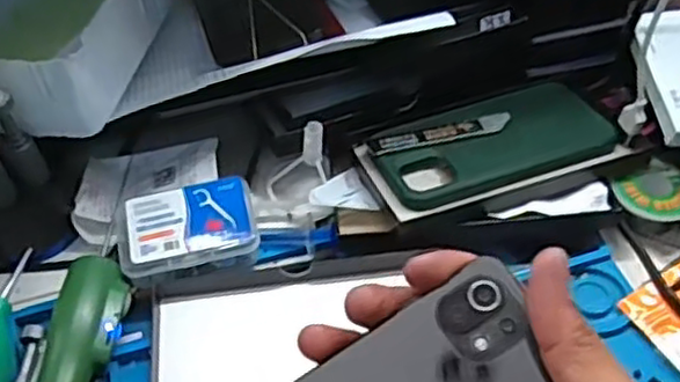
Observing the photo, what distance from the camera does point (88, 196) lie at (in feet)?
1.663

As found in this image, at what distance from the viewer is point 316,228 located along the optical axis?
48.7 cm

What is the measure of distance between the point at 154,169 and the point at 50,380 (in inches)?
6.64

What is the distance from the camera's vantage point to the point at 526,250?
495 millimetres

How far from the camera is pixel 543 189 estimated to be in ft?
1.609

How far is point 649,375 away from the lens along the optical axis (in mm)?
438

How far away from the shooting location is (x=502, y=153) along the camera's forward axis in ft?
1.624

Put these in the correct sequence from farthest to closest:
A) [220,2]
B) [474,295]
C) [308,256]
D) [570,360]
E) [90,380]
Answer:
[220,2], [308,256], [90,380], [474,295], [570,360]

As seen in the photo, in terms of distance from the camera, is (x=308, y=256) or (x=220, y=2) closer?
(x=308, y=256)

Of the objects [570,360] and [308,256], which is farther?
[308,256]

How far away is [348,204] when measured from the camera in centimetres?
49.2

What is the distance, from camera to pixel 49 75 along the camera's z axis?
0.414 m

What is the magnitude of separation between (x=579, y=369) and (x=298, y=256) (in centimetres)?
23.0

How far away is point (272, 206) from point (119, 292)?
0.129 meters

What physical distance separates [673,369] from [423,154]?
0.191 m

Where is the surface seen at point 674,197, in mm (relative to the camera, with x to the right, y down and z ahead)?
(207, 4, 492)

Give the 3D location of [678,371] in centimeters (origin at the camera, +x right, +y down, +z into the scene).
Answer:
(18.6, 10.0, 43.6)

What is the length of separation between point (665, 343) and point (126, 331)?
312 millimetres

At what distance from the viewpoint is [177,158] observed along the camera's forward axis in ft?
1.702

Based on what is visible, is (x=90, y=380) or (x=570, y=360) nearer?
(x=570, y=360)

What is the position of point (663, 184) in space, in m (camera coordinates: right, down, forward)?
(0.203, -0.004, 0.498)

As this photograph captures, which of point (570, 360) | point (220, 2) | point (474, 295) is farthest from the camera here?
point (220, 2)

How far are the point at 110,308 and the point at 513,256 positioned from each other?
253mm
